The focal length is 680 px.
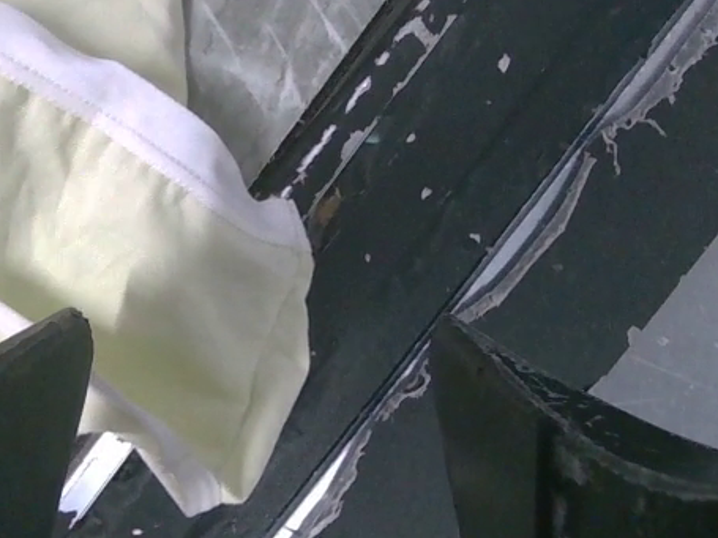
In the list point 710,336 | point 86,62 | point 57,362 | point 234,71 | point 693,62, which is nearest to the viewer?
point 57,362

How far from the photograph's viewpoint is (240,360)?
0.17 meters

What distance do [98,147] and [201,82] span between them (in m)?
0.04

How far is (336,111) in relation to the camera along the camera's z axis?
0.18 m

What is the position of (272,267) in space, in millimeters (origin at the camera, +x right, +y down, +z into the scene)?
(-22, 0, 170)

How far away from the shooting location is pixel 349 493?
0.683 feet

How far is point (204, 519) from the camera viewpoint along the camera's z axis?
7.96 inches

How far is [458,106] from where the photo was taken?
0.19 metres

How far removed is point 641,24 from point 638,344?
0.310 feet

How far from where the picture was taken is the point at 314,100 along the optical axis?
18.1 cm

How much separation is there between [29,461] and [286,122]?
0.11 meters

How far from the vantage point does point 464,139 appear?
0.19 meters

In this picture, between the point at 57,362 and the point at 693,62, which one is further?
the point at 693,62

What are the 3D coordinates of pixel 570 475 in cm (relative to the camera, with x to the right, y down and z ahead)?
(2.3, 2.3, 7.9)

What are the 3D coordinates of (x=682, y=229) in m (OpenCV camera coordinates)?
(0.095, -0.012, 0.212)

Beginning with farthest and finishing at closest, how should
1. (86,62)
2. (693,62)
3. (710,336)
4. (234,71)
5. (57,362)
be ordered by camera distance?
(710,336)
(693,62)
(234,71)
(86,62)
(57,362)

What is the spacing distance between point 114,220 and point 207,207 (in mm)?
22

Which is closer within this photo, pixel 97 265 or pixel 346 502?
pixel 97 265

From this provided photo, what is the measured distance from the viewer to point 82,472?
191 mm

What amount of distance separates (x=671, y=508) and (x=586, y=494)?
0.02 metres

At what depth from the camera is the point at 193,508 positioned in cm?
16.1

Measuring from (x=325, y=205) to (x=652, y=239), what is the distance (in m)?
0.10

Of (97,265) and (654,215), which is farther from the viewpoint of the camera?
(654,215)
